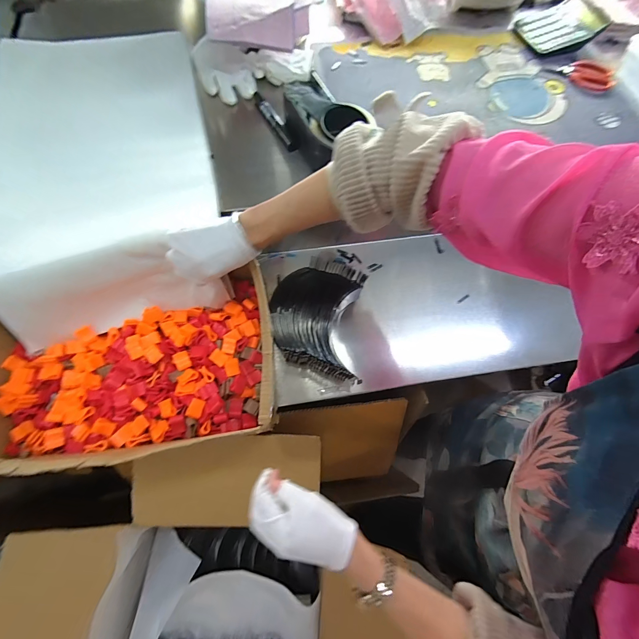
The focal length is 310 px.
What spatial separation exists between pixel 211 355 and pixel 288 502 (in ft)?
0.85

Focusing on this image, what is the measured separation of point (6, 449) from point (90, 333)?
19.5cm

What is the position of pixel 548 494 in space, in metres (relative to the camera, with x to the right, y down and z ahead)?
(0.162, 0.124, 0.216)

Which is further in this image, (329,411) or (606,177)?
(329,411)

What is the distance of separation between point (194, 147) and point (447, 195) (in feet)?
1.38

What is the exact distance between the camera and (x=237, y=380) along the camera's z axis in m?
0.49

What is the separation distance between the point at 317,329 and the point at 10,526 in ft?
2.69

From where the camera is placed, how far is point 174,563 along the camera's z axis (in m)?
0.51

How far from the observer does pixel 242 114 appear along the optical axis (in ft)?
1.81

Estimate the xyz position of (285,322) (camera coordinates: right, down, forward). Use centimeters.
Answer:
(-6.0, 0.5, 53.0)

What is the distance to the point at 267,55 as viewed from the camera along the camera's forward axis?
0.54 metres

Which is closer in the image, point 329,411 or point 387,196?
point 387,196

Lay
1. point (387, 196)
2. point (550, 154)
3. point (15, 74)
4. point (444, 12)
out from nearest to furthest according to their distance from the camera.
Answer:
point (550, 154)
point (387, 196)
point (15, 74)
point (444, 12)

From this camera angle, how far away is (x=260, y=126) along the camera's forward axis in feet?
1.75

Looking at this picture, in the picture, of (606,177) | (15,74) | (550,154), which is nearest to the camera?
(606,177)

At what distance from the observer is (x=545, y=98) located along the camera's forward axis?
0.59m

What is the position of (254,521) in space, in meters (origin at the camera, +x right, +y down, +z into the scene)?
(-0.072, 0.222, 0.337)

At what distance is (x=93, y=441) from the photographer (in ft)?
1.46

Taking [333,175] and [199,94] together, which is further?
[199,94]

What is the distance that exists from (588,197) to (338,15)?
28.44 inches

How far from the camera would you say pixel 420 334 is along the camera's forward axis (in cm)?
61.4

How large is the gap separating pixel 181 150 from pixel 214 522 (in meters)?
0.62

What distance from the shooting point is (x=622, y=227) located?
183 millimetres
